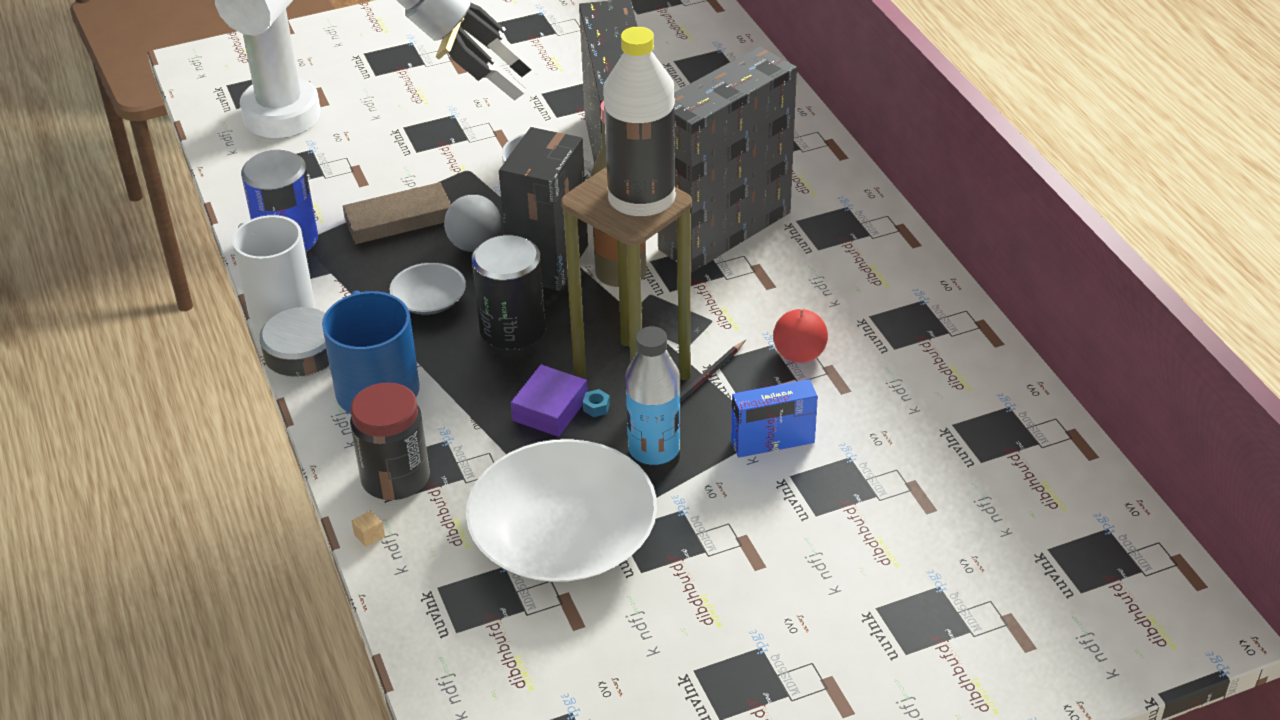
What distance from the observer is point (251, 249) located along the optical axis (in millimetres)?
2019

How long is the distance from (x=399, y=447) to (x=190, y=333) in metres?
1.666

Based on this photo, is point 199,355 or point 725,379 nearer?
point 725,379

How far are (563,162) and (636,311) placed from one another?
0.256 meters

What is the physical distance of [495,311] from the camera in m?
1.947

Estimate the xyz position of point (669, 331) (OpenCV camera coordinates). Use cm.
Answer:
(3.3, -3.2, 200.3)

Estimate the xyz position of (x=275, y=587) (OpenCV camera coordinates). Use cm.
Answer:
(-58.2, 36.3, 286.3)

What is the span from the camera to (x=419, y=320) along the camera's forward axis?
2.028 metres

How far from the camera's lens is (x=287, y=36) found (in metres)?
2.235

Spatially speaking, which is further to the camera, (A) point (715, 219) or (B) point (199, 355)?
(B) point (199, 355)

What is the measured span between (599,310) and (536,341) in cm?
8.9

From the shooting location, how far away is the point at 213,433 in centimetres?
312.4

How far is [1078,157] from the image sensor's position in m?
3.660

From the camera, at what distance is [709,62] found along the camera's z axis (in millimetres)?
2402

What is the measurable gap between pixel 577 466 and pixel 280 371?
1.200 feet

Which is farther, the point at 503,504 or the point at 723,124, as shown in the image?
the point at 723,124

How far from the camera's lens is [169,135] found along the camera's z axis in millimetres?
3787

